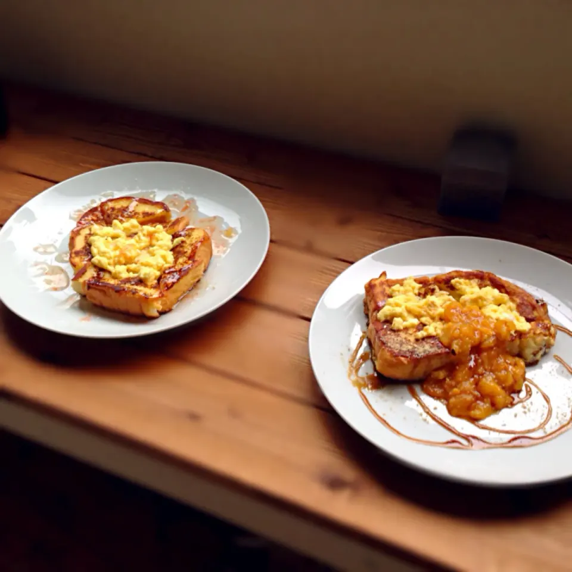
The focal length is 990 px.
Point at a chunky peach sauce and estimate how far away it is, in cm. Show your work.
Pixel: (475, 364)
Edges: (472, 305), (478, 419)
Size in pixels = sqrt((478 - 472)**2 + (419 - 305)**2) = 114 px
Real size ~ 8.2 cm
Distance = focal length * real size / size in pixels = 990 * 8.2 / 114 = 71.2 cm
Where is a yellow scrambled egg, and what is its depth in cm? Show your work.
Pixel: (437, 302)
Edges: (379, 310), (515, 304)
Size in pixels = sqrt((515 - 379)**2 + (310 - 304)**2) = 136 px
Real size ~ 10.2 cm
Distance = focal length * real size / size in pixels = 990 * 10.2 / 136 = 74.2 cm
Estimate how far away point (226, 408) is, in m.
0.727
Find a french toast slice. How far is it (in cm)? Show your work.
Pixel: (430, 348)
Edges: (367, 332), (548, 318)
Size in pixels = sqrt((548 - 367)**2 + (332 - 318)**2) = 182 px
Real size ~ 13.2 cm
Distance = focal length * real size / size in pixels = 990 * 13.2 / 182 = 71.8 cm
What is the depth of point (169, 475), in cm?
73.4
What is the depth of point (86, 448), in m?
0.763
